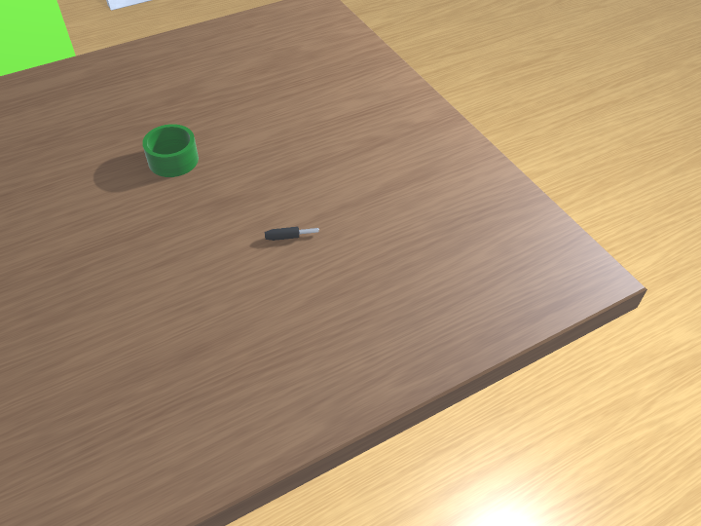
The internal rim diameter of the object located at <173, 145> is 4.1 cm.
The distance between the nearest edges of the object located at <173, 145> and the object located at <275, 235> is 11.8 cm.
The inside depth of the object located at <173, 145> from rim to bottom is 2.4 cm.
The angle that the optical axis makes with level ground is 50°.
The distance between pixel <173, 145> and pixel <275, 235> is 17.1 cm.
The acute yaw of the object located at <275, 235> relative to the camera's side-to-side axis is 9°.
